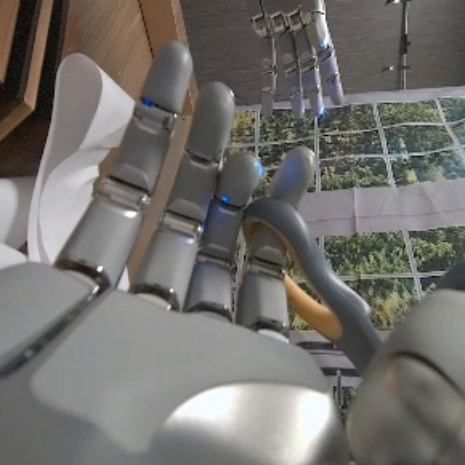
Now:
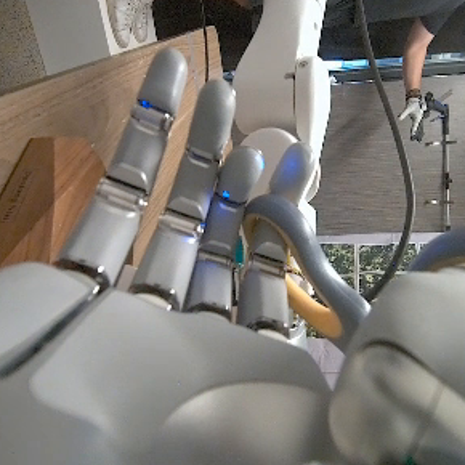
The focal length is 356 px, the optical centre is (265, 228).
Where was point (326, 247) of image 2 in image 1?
[285, 113]
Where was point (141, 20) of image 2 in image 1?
out of view
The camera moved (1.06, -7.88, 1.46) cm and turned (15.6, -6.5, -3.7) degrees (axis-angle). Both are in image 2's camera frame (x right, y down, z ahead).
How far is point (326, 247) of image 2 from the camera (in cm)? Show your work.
Match in image 1: (285, 113)
Lens distortion: small, but non-square pixels can throw off triangulation
Depth ≈ 126.3 cm
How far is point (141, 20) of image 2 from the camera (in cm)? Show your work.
Match in image 1: out of view, so can't triangulate
Depth ≈ 153.9 cm
